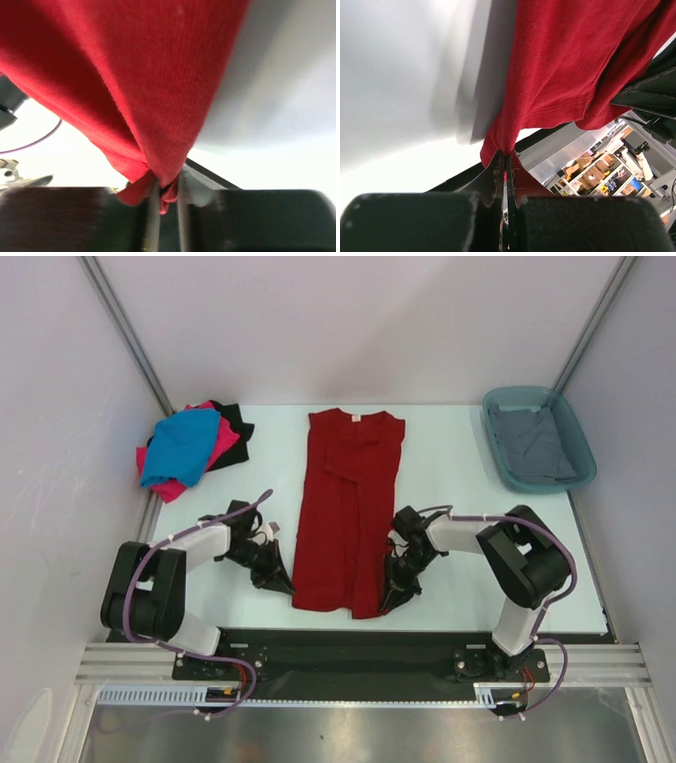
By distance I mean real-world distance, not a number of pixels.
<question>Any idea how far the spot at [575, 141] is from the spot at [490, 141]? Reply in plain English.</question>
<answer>Measured in 3D, the distance from the spot at [575, 141] to the spot at [490, 141] is 38.2cm.</answer>
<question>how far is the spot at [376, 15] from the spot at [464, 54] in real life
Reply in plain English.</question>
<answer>Measured in 3D, the distance from the spot at [464, 54] to the spot at [376, 15] is 3.9cm.</answer>
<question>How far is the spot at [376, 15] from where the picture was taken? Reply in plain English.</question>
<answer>The camera depth at the spot at [376, 15] is 6.5cm.</answer>
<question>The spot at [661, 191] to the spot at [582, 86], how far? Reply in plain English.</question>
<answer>Taking depth into account, the spot at [661, 191] and the spot at [582, 86] are 100.4cm apart.</answer>
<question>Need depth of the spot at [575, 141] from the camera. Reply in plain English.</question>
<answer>From the lens, the spot at [575, 141] is about 51.3cm away.</answer>
